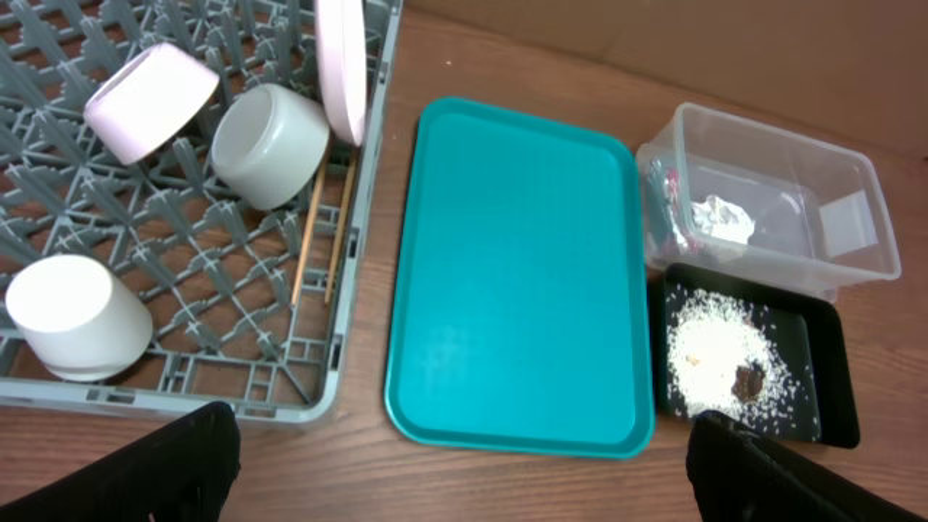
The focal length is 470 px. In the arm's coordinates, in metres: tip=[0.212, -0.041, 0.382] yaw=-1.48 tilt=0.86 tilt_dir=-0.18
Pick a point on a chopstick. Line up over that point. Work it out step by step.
Chopstick: at (316, 196)
Spot straight below the gripper: (341, 435)
Gap right in the picture ≈ -0.049 m
Gap up in the picture ≈ 0.235 m
Picture right, in the arm's axes = (cos(yaw), sin(yaw)) = (cos(-1.48), sin(-1.48)) = (0.091, -0.996)
Picture up, in the arm's axes = (-sin(yaw), cos(yaw)) = (0.996, 0.091)
Move = gap right × picture right + gap up × picture up = -0.049 × (0.091, -0.996) + 0.235 × (0.996, 0.091) = (0.230, 0.070) m
Goal = tip + move = (0.212, -0.041) + (0.230, 0.070) = (0.442, 0.029) m
Length of the move = √(0.230² + 0.070²) = 0.240 m
Lined up before moving (within 0.02 m)? 0.240 ≥ 0.02, so no
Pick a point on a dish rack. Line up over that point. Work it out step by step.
Dish rack: at (200, 253)
Spot straight below the gripper: (341, 435)
Gap right in the picture ≈ -0.148 m
Gap up in the picture ≈ 0.161 m
Picture right, in the arm's axes = (cos(yaw), sin(yaw)) = (cos(-1.48), sin(-1.48)) = (0.091, -0.996)
Picture up, in the arm's axes = (-sin(yaw), cos(yaw)) = (0.996, 0.091)
Move = gap right × picture right + gap up × picture up = -0.148 × (0.091, -0.996) + 0.161 × (0.996, 0.091) = (0.147, 0.162) m
Goal = tip + move = (0.212, -0.041) + (0.147, 0.162) = (0.359, 0.121) m
Length of the move = √(0.147² + 0.162²) = 0.219 m
Lined up before moving (within 0.02 m)? 0.219 ≥ 0.02, so no
